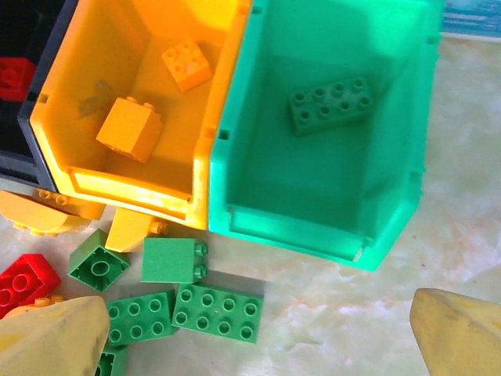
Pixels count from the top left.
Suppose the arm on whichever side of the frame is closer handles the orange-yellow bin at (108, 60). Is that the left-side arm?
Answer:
Yes.
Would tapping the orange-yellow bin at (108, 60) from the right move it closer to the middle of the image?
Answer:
No.
